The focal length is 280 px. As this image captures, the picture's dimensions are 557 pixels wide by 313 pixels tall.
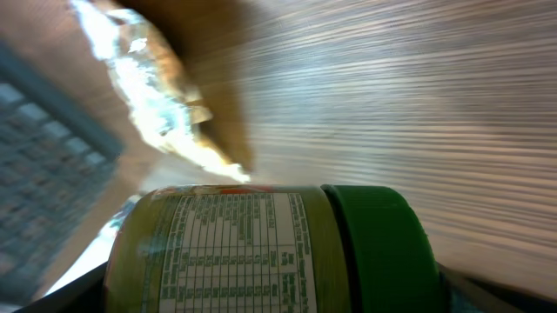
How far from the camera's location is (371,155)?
0.204 metres

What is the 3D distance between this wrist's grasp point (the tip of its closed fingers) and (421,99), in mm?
113

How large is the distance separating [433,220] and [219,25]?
22.3 centimetres

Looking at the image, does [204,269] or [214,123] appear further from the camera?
[214,123]

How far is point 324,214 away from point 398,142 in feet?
0.413

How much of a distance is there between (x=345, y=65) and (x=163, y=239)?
5.03 inches

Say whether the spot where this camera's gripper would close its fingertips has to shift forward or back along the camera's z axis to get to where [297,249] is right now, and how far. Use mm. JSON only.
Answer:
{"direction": "back", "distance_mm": 27}

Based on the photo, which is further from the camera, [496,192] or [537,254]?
[537,254]

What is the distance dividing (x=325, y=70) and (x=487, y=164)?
109 millimetres

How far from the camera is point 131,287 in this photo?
0.063 metres

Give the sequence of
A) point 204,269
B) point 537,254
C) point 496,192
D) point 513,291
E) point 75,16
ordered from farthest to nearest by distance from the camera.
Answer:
1. point 513,291
2. point 75,16
3. point 537,254
4. point 496,192
5. point 204,269

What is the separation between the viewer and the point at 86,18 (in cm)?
19.3

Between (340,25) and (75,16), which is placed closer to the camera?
(340,25)

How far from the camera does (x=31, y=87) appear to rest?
406 mm

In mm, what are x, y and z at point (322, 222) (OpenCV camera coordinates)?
(12, 17, 74)

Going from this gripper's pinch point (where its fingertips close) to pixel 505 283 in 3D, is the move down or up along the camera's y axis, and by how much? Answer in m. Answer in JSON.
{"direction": "down", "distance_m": 0.087}

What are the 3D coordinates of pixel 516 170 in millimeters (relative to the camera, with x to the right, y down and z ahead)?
(134, 8, 156)

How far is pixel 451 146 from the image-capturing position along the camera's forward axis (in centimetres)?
16.3

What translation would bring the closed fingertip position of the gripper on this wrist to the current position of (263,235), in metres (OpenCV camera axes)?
(-0.003, -0.015, -0.026)

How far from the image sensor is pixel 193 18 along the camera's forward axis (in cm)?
17.8

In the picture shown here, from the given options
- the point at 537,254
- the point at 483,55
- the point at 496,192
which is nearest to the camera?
the point at 483,55

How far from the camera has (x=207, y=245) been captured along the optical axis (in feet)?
0.218

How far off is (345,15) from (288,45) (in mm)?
39

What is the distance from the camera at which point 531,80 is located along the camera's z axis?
4.57 inches

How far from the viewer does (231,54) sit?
0.620 feet

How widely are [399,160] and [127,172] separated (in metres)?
0.681

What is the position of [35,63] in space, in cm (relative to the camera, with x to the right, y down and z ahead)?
(-33.3, -12.9, 38.8)
